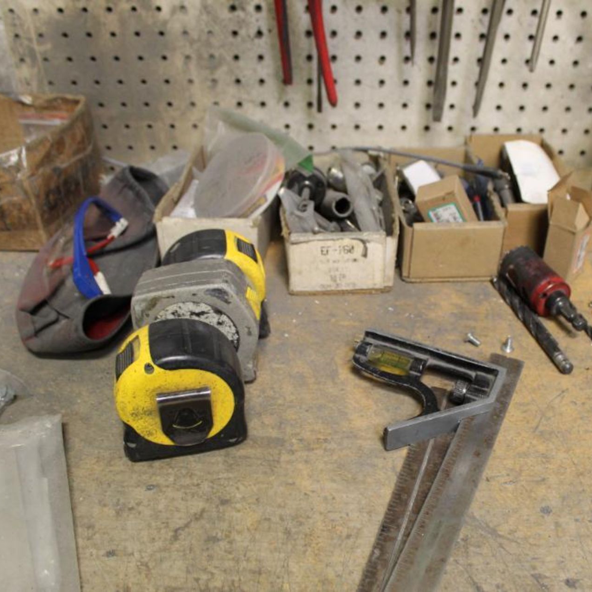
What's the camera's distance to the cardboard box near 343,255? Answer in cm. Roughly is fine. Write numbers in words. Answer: sixty-nine centimetres
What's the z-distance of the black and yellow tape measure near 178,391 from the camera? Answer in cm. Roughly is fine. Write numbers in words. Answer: fifty-four centimetres
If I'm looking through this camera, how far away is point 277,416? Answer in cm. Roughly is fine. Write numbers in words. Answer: sixty centimetres
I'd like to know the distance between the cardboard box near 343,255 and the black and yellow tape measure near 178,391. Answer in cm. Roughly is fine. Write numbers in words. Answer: twenty centimetres
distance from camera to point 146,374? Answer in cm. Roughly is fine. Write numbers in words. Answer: fifty-three centimetres
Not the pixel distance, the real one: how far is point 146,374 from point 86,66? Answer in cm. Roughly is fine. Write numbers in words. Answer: thirty-six centimetres
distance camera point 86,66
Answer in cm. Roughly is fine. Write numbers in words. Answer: seventy-eight centimetres
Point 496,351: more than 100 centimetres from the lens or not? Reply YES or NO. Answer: NO
